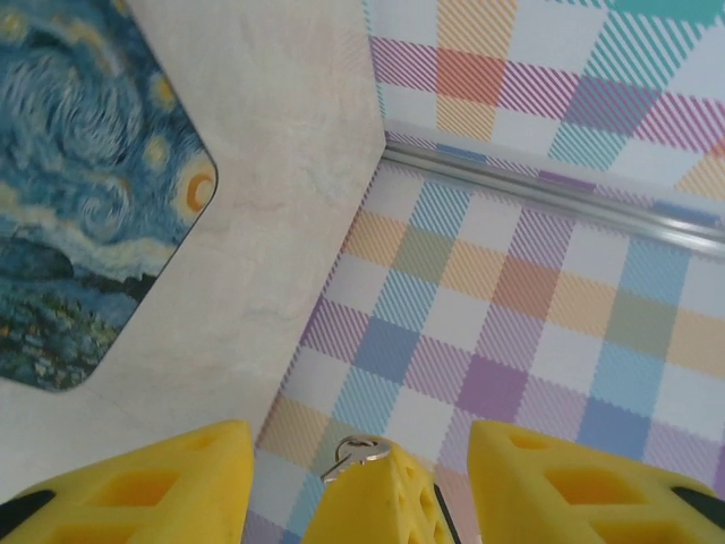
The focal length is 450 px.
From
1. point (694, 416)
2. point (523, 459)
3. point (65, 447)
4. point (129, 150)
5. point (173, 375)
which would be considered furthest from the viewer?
point (694, 416)

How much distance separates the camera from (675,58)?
17.87 inches

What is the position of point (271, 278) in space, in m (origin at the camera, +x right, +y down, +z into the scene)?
(-0.098, 0.006, 0.517)

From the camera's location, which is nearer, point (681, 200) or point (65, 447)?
point (65, 447)

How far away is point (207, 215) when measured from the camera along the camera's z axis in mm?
366

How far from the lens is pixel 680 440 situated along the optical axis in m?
0.624

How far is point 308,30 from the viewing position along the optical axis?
0.415 meters

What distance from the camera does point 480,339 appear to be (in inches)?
27.97

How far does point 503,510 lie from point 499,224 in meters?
0.735

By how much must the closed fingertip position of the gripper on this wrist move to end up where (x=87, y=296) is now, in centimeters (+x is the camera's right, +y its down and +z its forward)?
(-11.2, -2.6, 8.9)

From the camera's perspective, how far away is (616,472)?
0.068 meters

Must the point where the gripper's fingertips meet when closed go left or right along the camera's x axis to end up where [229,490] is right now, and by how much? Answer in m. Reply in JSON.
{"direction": "left", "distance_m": 0.023}

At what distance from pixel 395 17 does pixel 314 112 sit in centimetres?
17.5

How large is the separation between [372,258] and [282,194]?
32.9 centimetres

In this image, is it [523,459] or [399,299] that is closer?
[523,459]

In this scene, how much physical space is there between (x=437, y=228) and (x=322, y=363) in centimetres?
30.5

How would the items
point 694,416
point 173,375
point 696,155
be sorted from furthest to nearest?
1. point 694,416
2. point 696,155
3. point 173,375

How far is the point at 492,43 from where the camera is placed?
1.710ft

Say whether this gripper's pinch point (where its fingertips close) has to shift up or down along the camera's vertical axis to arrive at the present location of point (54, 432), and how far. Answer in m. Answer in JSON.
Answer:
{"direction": "down", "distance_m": 0.069}

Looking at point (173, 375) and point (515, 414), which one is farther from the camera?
point (515, 414)

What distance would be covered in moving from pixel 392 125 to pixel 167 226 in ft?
2.000

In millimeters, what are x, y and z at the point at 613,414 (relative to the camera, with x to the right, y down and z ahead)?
(378, 207, 648)

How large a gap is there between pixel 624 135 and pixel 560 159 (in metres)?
0.104

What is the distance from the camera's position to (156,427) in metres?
0.396

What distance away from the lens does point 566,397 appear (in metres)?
0.665

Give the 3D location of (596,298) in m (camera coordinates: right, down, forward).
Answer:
(0.381, 0.040, 0.701)

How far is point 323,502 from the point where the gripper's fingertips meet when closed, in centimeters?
4.9
